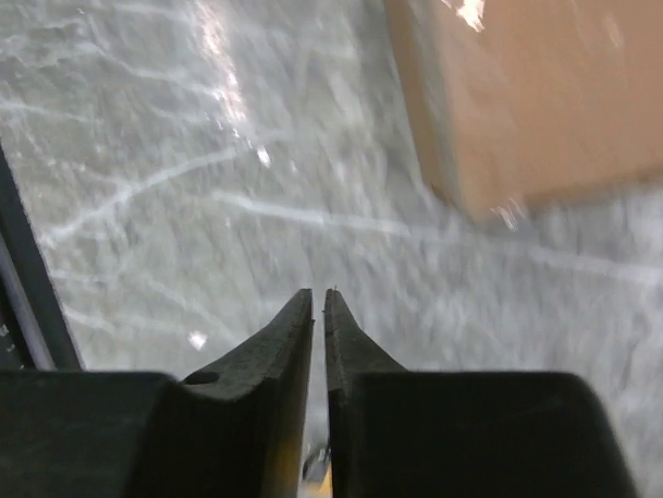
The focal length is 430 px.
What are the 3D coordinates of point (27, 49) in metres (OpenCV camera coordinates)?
(-0.149, -0.098, 0.208)

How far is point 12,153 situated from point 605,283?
31.0 centimetres

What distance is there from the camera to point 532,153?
100 mm

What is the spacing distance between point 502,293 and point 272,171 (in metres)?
0.131

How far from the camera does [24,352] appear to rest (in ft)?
0.815

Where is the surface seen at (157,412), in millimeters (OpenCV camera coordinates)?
(-13, 12, 32)

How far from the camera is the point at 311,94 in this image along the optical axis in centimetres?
20.2

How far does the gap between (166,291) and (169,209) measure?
4.5cm

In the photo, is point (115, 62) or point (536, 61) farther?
point (115, 62)

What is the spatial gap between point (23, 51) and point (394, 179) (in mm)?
193

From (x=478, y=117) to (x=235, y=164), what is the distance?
0.460 feet

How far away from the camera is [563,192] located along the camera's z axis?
10.2cm

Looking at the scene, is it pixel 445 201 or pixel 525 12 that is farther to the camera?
pixel 445 201

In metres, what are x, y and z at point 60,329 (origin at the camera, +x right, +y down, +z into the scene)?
(-0.155, 0.046, 0.243)

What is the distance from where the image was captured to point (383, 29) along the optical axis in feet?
0.635

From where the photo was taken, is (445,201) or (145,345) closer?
(445,201)

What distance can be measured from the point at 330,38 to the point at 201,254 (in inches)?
4.87

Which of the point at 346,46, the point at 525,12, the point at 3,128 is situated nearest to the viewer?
the point at 525,12

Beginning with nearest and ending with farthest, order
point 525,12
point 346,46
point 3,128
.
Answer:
1. point 525,12
2. point 346,46
3. point 3,128

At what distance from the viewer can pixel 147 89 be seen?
0.208 m

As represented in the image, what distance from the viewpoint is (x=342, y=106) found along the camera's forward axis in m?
0.202

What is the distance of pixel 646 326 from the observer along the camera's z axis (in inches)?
8.46

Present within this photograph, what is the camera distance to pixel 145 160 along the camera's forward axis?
0.216m
